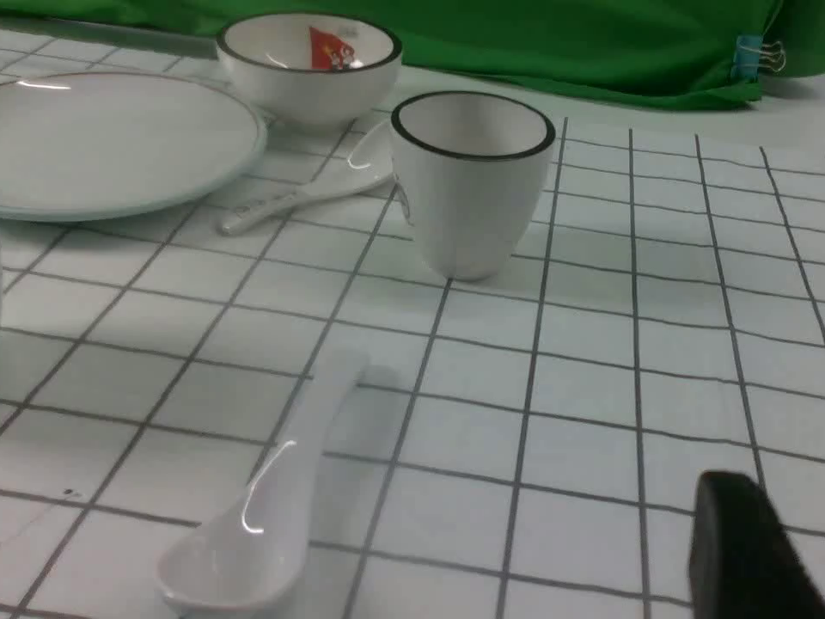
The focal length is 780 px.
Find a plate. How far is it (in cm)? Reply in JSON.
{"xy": [96, 144], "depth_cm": 46.2}
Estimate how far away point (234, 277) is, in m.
0.385
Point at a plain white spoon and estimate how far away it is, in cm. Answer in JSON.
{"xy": [230, 568], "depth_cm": 24.9}
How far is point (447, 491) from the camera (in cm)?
29.3
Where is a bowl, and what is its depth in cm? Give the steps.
Pixel: (318, 84)
Endpoints: (225, 70), (398, 70)
Apparent size = 398 - 225 = 173 px
Real size ≈ 10.5 cm
Depth = focal length × real size / apparent size = 780 × 10.5 / 173 = 47.3 cm
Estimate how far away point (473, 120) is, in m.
0.402
